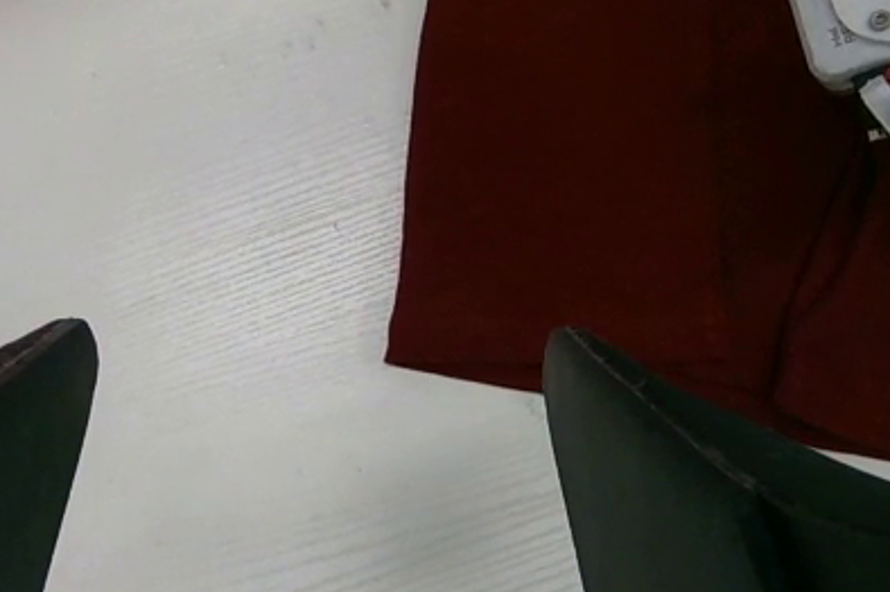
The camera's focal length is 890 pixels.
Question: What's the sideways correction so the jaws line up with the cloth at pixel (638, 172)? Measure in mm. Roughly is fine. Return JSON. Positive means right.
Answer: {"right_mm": 125}

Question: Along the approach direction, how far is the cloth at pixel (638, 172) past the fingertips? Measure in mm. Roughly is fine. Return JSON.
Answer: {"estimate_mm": 175}

